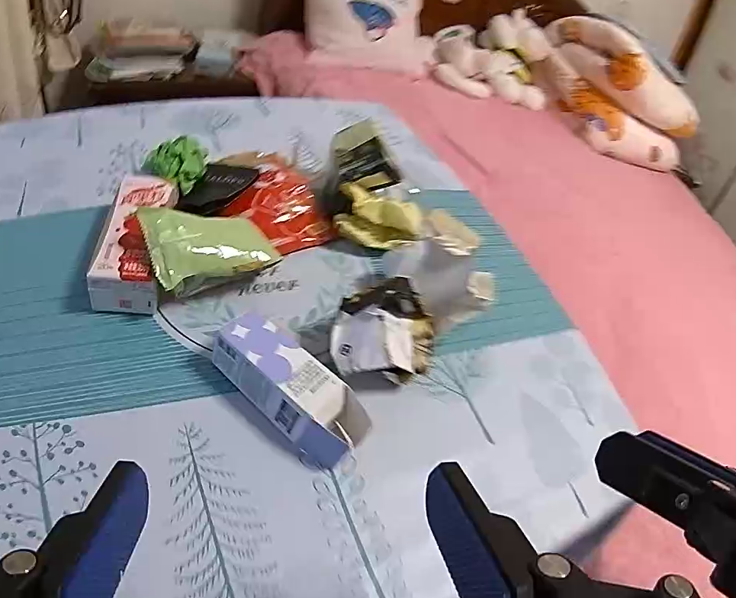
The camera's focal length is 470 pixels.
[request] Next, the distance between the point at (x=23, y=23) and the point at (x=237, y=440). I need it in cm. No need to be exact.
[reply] About 92cm
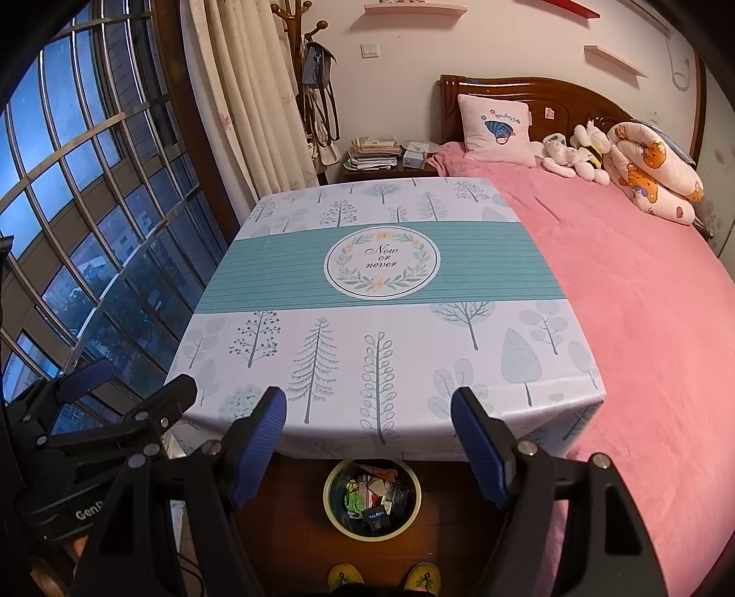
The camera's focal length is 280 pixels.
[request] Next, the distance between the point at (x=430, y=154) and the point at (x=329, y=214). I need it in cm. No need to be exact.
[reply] About 92cm
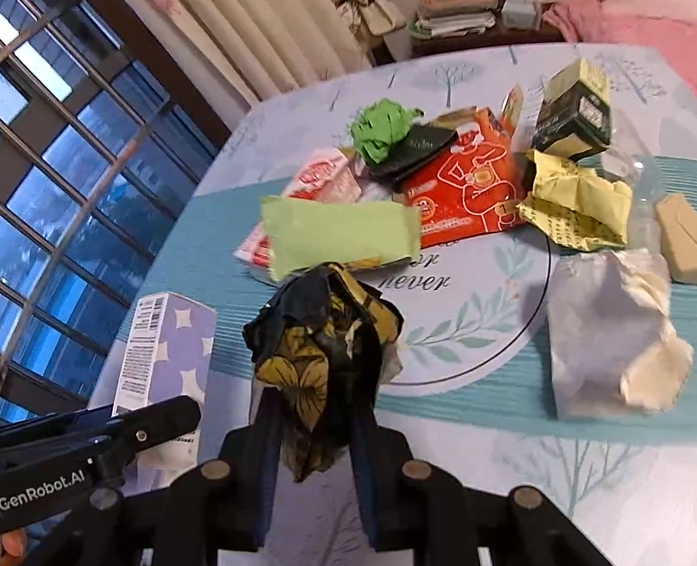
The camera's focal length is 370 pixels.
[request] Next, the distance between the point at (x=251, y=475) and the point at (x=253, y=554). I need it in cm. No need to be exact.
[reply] About 18cm
